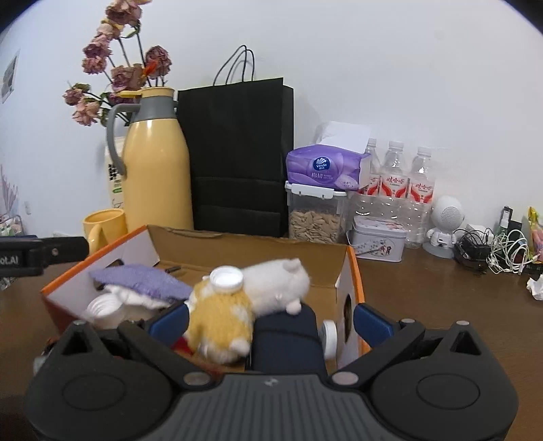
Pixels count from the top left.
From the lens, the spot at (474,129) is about 397 millimetres away.
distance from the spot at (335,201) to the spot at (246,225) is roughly 191 millimetres
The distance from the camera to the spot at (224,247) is 370 millimetres.
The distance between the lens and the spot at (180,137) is 407 millimetres.
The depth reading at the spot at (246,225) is 519 millimetres.
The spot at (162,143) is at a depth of 380 millimetres.
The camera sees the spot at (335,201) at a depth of 424 millimetres.
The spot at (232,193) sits 507 millimetres from the camera.
